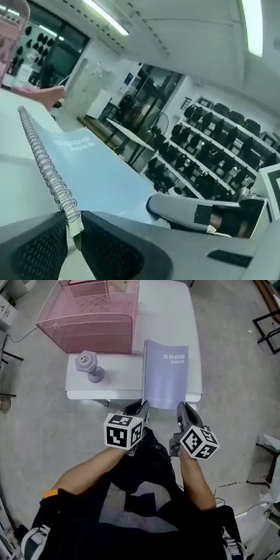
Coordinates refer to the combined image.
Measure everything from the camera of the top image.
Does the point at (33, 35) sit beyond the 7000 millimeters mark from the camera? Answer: no
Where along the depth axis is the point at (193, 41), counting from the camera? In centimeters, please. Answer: about 270.7 centimeters
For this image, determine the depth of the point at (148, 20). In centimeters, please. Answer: about 269.6 centimeters
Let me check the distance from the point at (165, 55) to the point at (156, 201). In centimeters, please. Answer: about 420.2 centimeters
